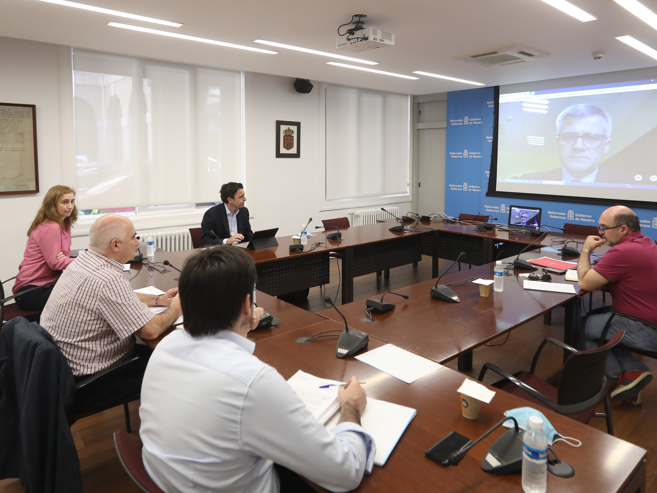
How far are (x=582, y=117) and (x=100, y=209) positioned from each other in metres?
6.38

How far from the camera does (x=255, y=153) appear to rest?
6236mm

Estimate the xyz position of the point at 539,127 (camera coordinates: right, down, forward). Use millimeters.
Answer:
(3142, -1769, 6760)

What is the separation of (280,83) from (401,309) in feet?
15.6

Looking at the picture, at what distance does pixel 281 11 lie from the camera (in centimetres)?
342

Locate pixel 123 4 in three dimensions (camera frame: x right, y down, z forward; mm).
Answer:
(-1455, -1713, 3202)

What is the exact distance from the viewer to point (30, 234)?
11.3 feet

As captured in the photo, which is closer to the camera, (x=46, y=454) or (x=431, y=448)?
(x=431, y=448)

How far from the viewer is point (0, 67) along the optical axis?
4.22m

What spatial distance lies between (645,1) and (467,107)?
14.3 feet

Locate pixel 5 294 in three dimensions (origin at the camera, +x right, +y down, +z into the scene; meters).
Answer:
(-3.09, 0.46, 4.33)

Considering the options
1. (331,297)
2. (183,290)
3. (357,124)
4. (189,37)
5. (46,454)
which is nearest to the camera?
(183,290)

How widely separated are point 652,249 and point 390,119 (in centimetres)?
571

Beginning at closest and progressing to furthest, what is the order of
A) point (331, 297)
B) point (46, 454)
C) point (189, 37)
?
1. point (46, 454)
2. point (189, 37)
3. point (331, 297)

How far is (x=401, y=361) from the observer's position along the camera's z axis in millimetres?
1877

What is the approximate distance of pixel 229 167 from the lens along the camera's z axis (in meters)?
6.06

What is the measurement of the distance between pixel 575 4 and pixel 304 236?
297cm

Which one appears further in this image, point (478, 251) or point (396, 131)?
point (396, 131)

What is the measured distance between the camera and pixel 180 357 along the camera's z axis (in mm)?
1129

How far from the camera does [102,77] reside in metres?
4.87

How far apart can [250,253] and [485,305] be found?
216cm

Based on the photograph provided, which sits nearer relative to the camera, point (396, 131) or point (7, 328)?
point (7, 328)

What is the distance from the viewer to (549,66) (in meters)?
5.48
